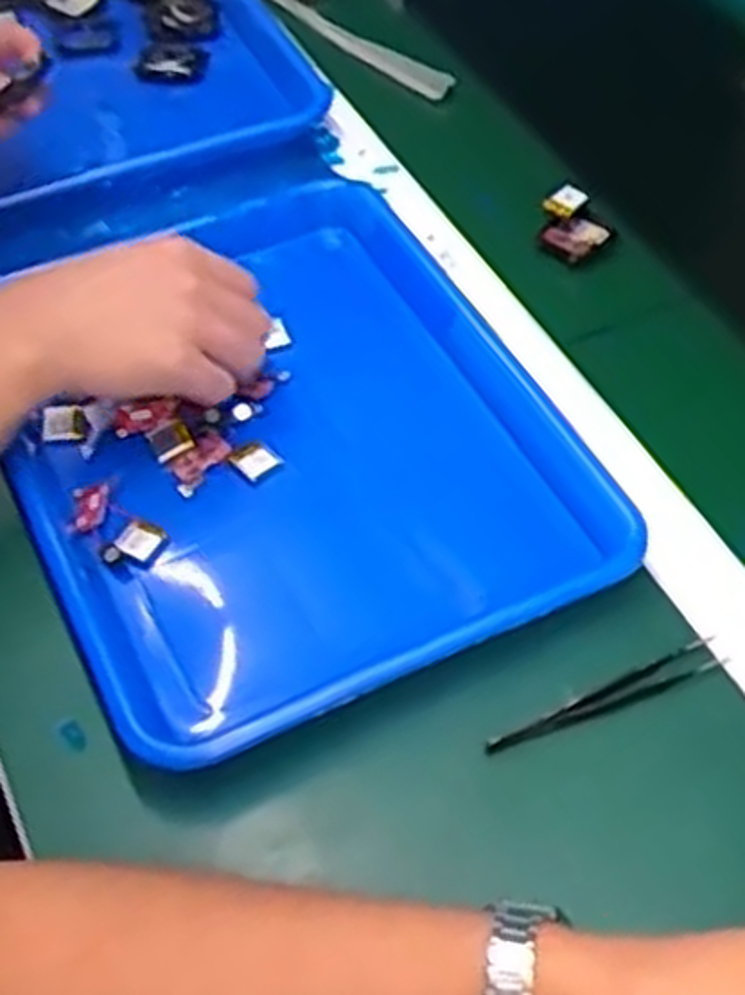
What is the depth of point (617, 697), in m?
0.551
